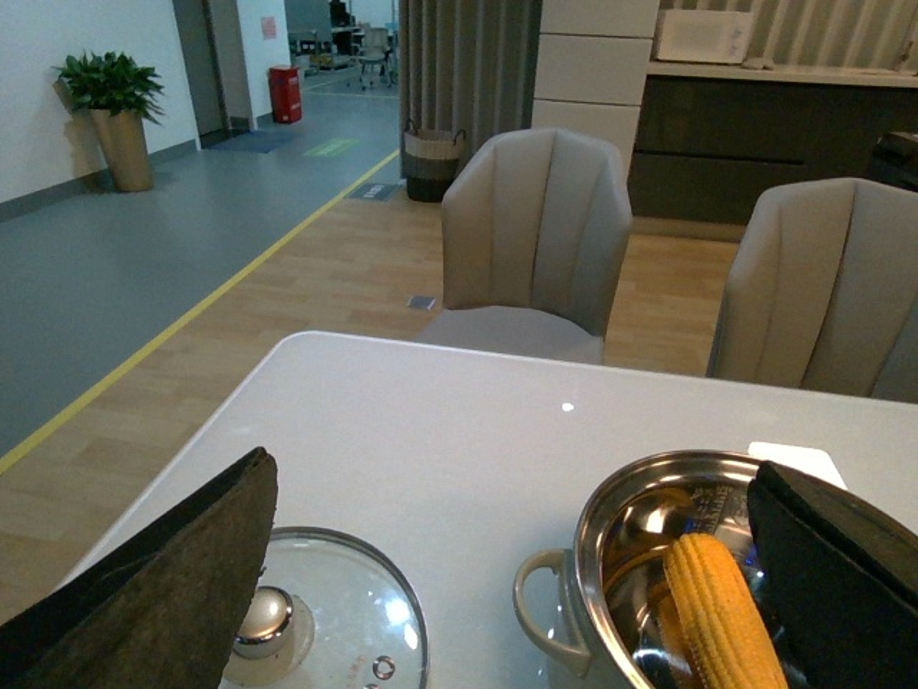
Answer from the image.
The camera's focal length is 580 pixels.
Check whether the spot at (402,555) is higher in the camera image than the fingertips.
no
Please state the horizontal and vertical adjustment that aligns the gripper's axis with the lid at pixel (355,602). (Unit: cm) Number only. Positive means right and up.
(-9.4, -34.6)
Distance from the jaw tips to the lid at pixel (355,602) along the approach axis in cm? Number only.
23.0
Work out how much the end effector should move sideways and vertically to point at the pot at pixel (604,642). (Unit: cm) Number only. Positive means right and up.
(+7.1, -22.4)
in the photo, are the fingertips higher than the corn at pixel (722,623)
yes
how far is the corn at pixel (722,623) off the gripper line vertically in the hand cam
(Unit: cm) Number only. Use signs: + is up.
-22.8
